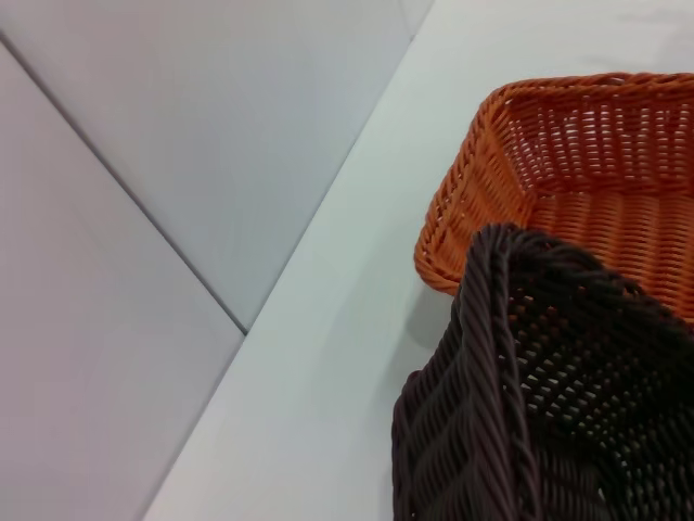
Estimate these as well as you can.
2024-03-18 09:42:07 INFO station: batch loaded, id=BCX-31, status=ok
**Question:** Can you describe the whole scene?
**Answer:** Two woven baskets, one orange and one very dark, sit on a pale, smooth surface towards the right of the view. The dark basket is in front and partly overlaps the orange one. On the left are plain, pale panels with a dark seam between them.

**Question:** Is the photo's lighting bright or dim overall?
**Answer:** Fairly bright overall

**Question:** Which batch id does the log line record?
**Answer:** The batch id is BCX-31.

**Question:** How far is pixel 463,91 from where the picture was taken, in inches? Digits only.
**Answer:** 26.1

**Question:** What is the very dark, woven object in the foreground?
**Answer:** It is a woven basket.

